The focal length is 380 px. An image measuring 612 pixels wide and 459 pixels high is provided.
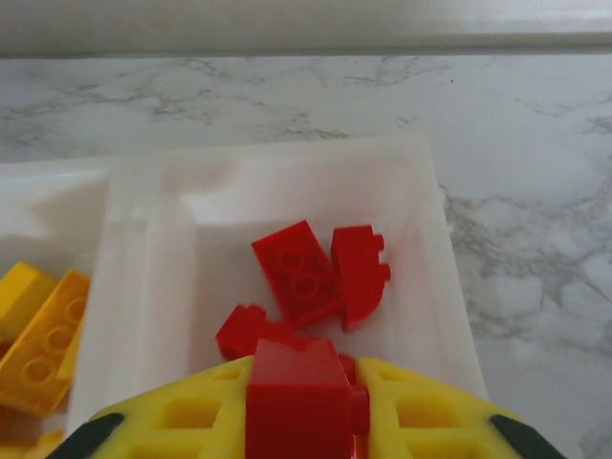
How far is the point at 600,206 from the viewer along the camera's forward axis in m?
0.229

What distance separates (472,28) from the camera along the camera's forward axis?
29.1 centimetres

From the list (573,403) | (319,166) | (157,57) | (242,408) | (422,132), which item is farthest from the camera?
(157,57)

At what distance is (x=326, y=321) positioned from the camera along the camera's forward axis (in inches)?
7.88

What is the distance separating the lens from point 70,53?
0.317m

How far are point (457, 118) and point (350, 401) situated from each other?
0.793ft

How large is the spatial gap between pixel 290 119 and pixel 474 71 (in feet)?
0.469

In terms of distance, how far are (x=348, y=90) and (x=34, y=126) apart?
8.95 inches

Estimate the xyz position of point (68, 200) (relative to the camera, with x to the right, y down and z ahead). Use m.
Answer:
(-0.106, -0.014, 0.167)

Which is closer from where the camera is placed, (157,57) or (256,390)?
(256,390)

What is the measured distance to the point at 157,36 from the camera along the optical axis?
0.302 meters

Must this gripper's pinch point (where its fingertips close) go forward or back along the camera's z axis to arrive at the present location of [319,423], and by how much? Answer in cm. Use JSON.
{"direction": "back", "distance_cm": 2.6}

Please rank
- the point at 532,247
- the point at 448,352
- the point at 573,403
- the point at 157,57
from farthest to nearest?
the point at 157,57
the point at 532,247
the point at 573,403
the point at 448,352

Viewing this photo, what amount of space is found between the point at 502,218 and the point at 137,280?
0.204m

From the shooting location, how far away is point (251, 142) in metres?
0.256

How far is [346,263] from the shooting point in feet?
0.595

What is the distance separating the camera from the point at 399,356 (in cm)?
19.0

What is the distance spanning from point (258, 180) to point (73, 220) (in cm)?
9.7

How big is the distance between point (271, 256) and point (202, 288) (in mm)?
43

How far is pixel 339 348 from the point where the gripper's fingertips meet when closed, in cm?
10.6

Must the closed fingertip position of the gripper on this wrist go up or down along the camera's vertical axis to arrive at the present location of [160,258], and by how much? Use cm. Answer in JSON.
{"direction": "up", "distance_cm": 2.6}

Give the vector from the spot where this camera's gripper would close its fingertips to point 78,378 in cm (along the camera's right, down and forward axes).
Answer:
(-7.3, 1.1, 2.7)

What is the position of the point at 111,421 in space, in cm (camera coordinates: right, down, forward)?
(-3.2, 3.1, 6.2)

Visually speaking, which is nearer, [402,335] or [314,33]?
[402,335]

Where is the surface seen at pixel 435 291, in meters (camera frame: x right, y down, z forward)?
(0.045, 0.020, 0.131)

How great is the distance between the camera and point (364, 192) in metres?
0.174

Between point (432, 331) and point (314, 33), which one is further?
point (314, 33)
